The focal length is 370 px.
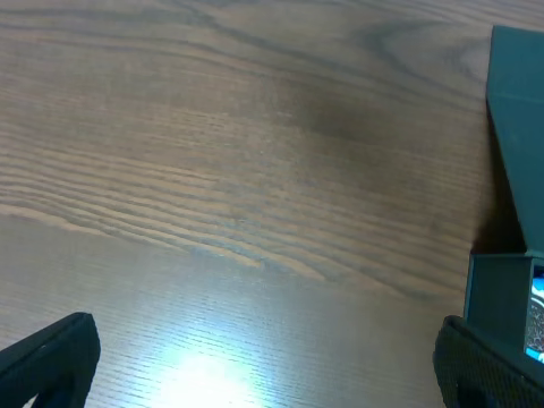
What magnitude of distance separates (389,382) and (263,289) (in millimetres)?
144

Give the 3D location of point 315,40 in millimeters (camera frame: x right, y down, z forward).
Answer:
(46, -173, 388)

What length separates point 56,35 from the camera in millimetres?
389

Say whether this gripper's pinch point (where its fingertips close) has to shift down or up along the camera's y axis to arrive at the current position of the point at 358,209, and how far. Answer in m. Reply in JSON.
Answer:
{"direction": "up", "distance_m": 0.029}

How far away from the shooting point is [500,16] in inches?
15.43

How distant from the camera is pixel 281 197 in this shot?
0.365 metres

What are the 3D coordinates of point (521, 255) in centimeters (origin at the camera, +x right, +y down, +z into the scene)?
(19.1, 4.0, 28.4)

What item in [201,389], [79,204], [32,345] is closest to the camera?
[32,345]

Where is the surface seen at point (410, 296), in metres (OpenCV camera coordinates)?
(0.132, 0.088, 0.352)

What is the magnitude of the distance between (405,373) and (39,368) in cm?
34.4

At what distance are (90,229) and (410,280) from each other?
0.317 meters

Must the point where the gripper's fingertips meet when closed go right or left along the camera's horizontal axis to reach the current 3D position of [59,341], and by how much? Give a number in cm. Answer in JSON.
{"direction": "left", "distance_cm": 4.3}

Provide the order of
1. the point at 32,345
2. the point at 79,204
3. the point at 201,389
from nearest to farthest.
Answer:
the point at 32,345
the point at 201,389
the point at 79,204

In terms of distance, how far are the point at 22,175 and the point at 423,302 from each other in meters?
0.418

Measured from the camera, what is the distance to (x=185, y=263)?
356 mm

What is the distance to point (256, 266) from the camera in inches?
14.01

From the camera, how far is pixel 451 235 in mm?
360

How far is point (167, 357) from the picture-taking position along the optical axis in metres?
0.344

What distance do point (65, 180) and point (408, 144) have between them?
1.146 ft

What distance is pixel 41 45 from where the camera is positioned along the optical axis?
0.387 meters

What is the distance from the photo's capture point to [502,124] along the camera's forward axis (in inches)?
13.93

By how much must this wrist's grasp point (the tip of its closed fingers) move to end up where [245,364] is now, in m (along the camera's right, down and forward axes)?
(-0.022, 0.117, 0.248)

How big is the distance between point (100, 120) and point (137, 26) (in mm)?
111

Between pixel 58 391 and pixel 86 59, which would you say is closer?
pixel 58 391

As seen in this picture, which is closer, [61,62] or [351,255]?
[351,255]

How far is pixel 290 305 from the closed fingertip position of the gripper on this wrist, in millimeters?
264

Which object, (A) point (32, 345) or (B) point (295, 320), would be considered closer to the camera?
(A) point (32, 345)
